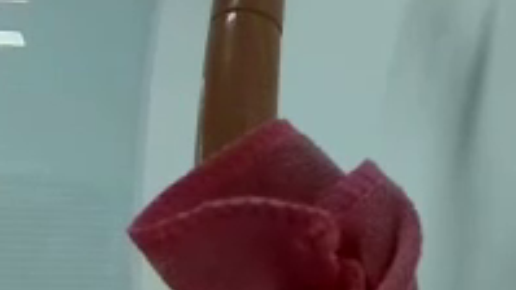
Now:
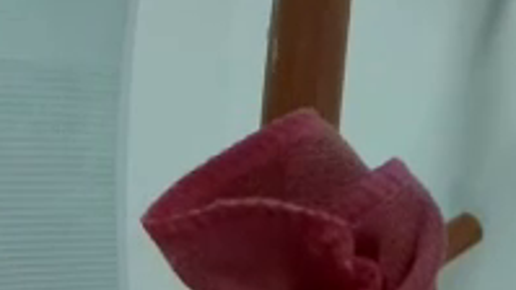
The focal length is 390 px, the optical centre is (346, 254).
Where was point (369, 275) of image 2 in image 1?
moved
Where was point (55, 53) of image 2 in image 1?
[73, 171]
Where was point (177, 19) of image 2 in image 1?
[187, 137]
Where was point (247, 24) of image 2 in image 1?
hidden
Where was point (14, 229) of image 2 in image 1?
out of view
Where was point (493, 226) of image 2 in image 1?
out of view
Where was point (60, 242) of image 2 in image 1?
out of view
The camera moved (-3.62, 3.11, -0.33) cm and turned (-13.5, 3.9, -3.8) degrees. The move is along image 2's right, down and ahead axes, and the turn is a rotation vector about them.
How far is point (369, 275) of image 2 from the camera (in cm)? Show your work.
Same point in image 1: it moved, so can't triangulate
Estimated depth ≈ 10.3 cm
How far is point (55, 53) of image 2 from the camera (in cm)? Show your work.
Same point in image 1: (73, 171)
Lens distortion: too large to triangulate
Estimated depth ≈ 76.3 cm
